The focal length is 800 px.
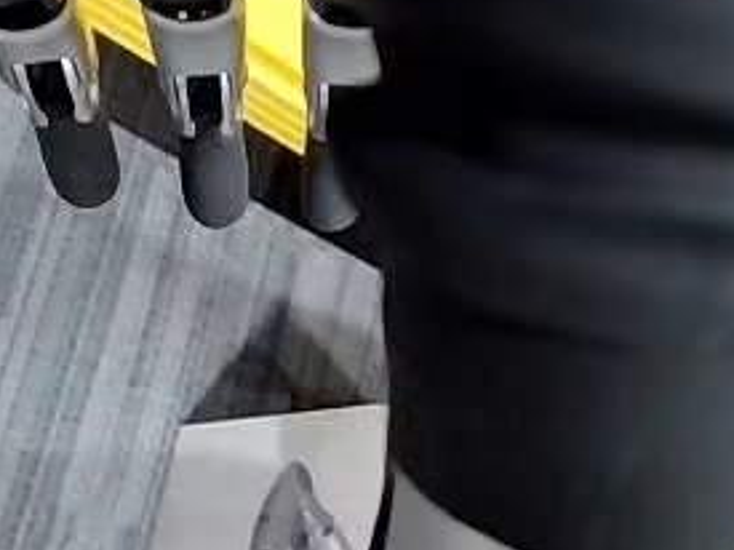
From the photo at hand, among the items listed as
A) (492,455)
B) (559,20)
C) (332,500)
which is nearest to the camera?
(559,20)

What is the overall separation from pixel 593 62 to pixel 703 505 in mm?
40

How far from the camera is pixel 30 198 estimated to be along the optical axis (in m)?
0.61

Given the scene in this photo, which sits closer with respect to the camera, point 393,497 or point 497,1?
point 497,1

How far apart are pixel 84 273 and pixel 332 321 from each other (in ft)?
0.77

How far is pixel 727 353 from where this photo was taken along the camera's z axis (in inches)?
2.46

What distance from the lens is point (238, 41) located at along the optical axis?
0.15 m

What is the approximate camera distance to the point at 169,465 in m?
0.62

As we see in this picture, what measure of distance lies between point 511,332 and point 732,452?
0.069 ft

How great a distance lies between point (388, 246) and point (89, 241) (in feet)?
1.95

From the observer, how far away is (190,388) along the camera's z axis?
644mm

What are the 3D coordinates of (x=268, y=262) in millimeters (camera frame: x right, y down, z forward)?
(-90, -10, 721)

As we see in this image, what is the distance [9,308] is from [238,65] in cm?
48.6

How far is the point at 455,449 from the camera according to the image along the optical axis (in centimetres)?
7.6

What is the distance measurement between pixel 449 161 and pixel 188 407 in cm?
60.7

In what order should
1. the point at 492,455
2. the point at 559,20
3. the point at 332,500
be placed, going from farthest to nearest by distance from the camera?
the point at 332,500 > the point at 492,455 > the point at 559,20

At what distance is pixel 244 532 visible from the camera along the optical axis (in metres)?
0.52

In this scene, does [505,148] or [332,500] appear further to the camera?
[332,500]

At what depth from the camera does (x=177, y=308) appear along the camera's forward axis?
0.66 m

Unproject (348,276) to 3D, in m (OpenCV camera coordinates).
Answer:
(-0.020, 0.002, 0.775)

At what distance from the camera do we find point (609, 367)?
0.07m

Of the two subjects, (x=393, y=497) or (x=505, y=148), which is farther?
(x=393, y=497)

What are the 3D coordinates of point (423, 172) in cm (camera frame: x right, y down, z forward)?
(0.4, -0.8, 6.5)
